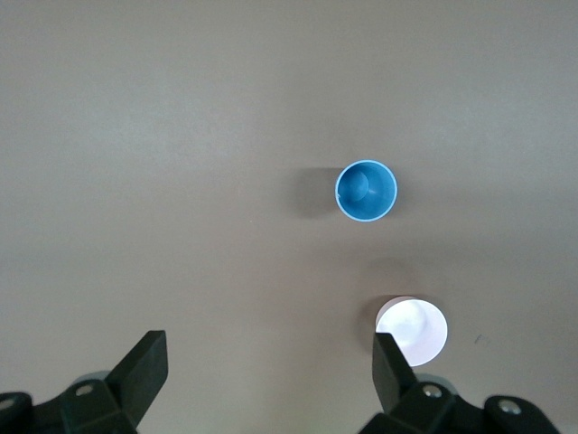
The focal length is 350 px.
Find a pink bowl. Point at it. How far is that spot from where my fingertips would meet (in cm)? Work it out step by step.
Where the fingertips would meet: at (269, 353), depth ≈ 16.4 cm
Pink bowl: at (411, 330), depth ≈ 61.2 cm
Ahead = object depth - fingertip depth = 61.2 - 16.4 = 44.8 cm
Right of the fingertips ≈ 22.0 cm
Down from the fingertips ≈ 13.0 cm
Total distance = √(ahead² + right² + down²) = √(44.8² + 22.0² + 13.0²) = 51.6 cm
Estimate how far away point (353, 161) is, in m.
0.57
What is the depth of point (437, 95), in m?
0.56
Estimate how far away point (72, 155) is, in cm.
56.8
